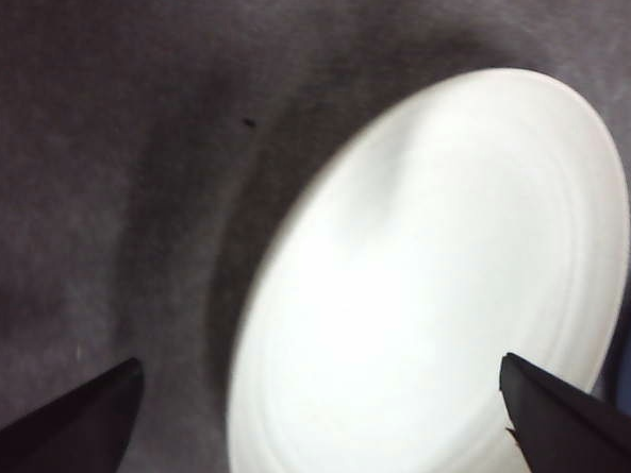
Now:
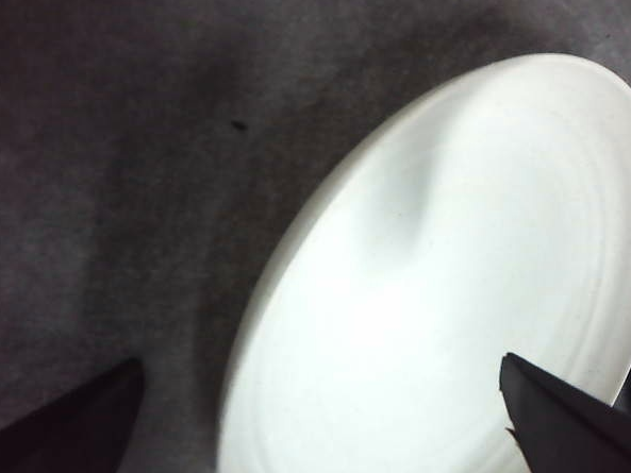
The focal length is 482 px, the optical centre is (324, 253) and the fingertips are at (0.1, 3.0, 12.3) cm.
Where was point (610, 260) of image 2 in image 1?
[580, 261]
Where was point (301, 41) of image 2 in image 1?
[302, 55]
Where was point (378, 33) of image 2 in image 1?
[366, 50]
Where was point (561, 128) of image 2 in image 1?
[526, 136]
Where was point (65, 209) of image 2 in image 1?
[105, 187]
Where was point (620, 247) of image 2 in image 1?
[589, 248]
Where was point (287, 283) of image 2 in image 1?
[280, 275]
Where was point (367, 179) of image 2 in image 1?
[348, 179]
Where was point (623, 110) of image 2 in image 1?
[580, 120]
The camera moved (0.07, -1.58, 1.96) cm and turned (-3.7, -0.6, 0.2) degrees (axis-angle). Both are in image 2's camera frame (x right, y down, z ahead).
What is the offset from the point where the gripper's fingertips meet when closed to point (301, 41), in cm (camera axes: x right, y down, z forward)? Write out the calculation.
Same point in image 1: (302, 55)
Lens distortion: small
Corrected for the turn = (302, 55) rotated by (3.7, 0.6, -0.2) degrees = (306, 18)
Disparity in y = 18 - 41 = -23 px
Pixels from centre = 18 - 253 = -235 px
Depth = (focal length · move down - pixels from centre · move ahead) / disparity = (482 · (-1.58) - (-235) · 1.96) / (-23) = (-761.56 - (-460.6)) / (-23) = -300.96 / (-23) = 13.1 cm
Right of the camera = (x - centre x) · depth / focal length = (301 - 324) · 13.1 / 482 = -0.6 cm
Down from the camera = (y - centre y) · depth / focal length = (41 - 253) · 13.1 / 482 = -5.8 cm
Offset = (right, down, depth) - fingertips = (-0.6, -5.8, 13.1) - (0.1, 3.0, 12.3) = (-0.7, -8.8, 0.8) cm
Between the fingers? no
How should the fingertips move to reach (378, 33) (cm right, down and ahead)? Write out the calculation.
Same point in image 1: (366, 50)
Lens distortion: small
Corrected for the turn = (366, 50) rotated by (3.7, 0.6, -0.2) degrees = (372, 12)
Disparity in y = 12 - 33 = -21 px
Pixels from centre = 12 - 253 = -241 px
Depth = (focal length · move down - pixels from centre · move ahead) / disparity = (482 · (-1.58) - (-241) · 1.96) / (-21) = (-761.56 - (-472.36)) / (-21) = -289.2 / (-21) = 13.8 cm
Right of the camera = (x - centre x) · depth / focal length = (378 - 324) · 13.8 / 482 = 1.5 cm
Down from the camera = (y - centre y) · depth / focal length = (33 - 253) · 13.8 / 482 = -6.3 cm
Offset = (right, down, depth) - fingertips = (1.5, -6.3, 13.8) - (0.1, 3.0, 12.3) = (1.4, -9.3, 1.5) cm
Between the fingers? no
